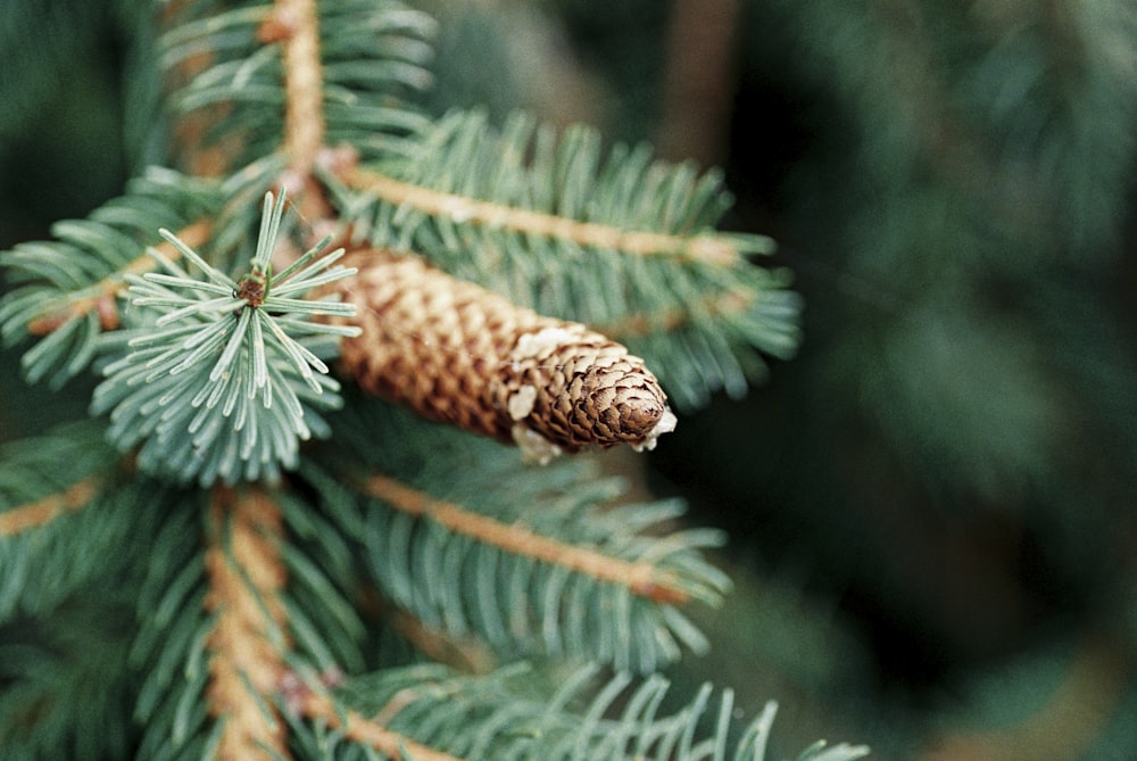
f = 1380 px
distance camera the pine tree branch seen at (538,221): around 30.5 cm
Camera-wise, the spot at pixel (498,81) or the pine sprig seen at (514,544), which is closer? the pine sprig seen at (514,544)
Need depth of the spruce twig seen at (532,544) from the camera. around 31.6 cm
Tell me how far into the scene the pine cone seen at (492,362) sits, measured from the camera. around 26.6 cm
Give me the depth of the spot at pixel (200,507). around 30.8 cm
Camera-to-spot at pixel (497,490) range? around 32.4 cm
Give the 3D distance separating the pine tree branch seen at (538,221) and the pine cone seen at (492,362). around 5.1 cm
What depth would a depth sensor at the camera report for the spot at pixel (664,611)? around 31.0 cm
